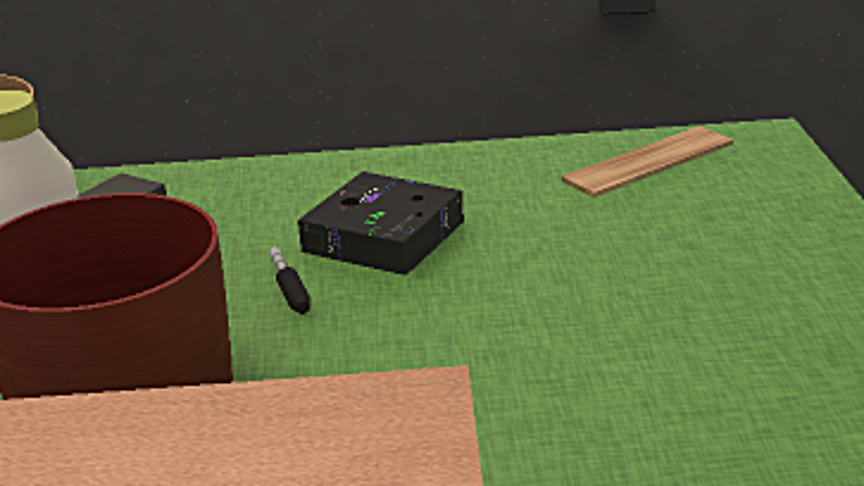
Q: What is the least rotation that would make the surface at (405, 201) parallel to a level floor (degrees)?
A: 1 degree
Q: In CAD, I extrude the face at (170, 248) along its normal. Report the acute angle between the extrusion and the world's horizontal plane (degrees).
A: 2 degrees
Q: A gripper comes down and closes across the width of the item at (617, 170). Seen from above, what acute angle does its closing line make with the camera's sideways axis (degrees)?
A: 57 degrees
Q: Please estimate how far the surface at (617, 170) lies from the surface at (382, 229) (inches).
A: 6.8 inches
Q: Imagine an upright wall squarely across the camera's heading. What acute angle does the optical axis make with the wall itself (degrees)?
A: 62 degrees
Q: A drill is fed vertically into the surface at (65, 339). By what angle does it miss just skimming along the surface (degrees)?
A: 1 degree
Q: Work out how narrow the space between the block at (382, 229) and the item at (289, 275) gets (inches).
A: 0.5 inches
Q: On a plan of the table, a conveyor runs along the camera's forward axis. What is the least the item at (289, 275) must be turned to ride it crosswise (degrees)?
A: 71 degrees
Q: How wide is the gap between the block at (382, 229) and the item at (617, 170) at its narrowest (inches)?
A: 3.0 inches
